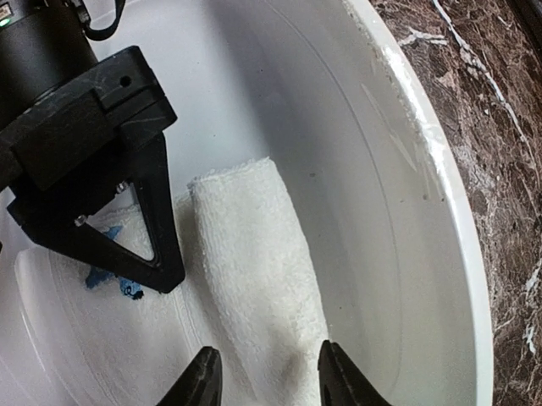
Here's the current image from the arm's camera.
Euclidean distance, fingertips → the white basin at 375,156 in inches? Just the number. 3
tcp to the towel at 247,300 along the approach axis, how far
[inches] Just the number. 1
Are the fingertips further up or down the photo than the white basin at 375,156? down
